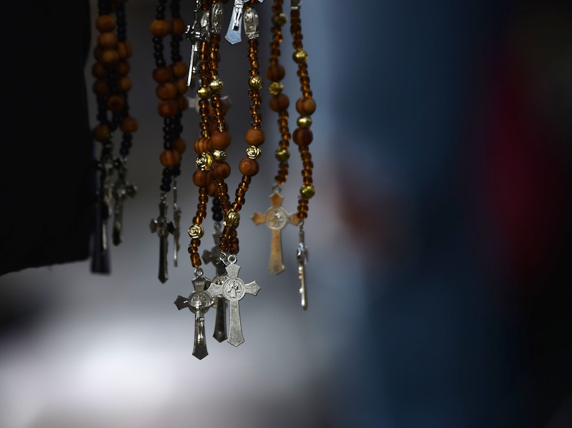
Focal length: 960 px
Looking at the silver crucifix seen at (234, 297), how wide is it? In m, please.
0.02
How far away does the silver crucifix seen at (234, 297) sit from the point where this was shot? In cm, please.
42
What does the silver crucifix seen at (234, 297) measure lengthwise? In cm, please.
4
